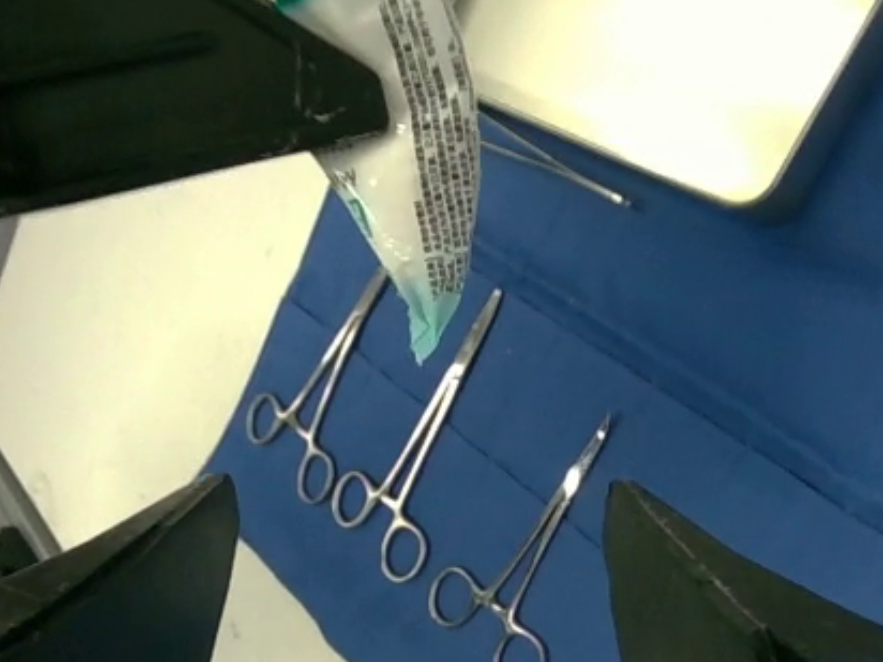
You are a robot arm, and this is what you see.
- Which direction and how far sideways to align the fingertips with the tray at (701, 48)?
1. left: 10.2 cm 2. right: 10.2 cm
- 2.
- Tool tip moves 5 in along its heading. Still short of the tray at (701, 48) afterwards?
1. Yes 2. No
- 1.
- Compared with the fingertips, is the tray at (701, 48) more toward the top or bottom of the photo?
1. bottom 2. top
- 2.
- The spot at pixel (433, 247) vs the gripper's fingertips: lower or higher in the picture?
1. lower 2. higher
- 2.
